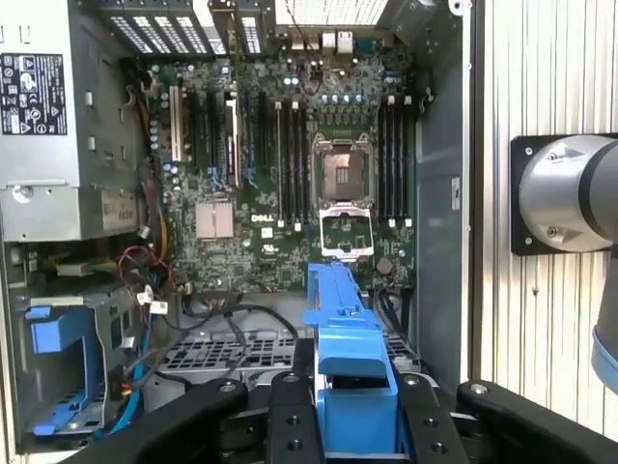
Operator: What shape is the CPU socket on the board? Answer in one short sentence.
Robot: The CPU socket is roughly rectangular.
Operator: I need the actual distance from the empty CPU socket seen at (338,165) to the motherboard seen at (289,184), not the on-screen one. (in cm) Use a full sentence.
Robot: The direct distance between the empty CPU socket seen at (338,165) and the motherboard seen at (289,184) works out to 6.5 cm.
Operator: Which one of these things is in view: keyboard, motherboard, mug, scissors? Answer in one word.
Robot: Motherboard
Operator: Range to the empty CPU socket seen at (338,165) (cm)? Use a full sentence.
Robot: The empty CPU socket seen at (338,165) appears at a camera distance of 46.5 cm.
Operator: I want the depth gap: how far behind the spot at (447,113) is the spot at (261,245) (cm)? Use a full sentence.
Robot: The extra depth of the spot at (261,245) over the spot at (447,113) is 9.2 cm.
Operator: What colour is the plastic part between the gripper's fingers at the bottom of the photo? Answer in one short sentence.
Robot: The plastic part is blue.
